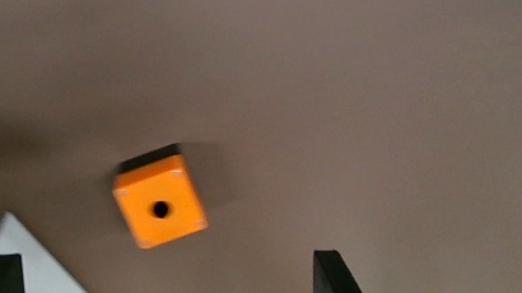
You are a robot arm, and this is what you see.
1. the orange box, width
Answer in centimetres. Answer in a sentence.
The physical width of the orange box comes out to 7.8 centimeters.
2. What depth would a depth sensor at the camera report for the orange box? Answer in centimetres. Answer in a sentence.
The scene depth at the orange box is 53.0 centimeters.
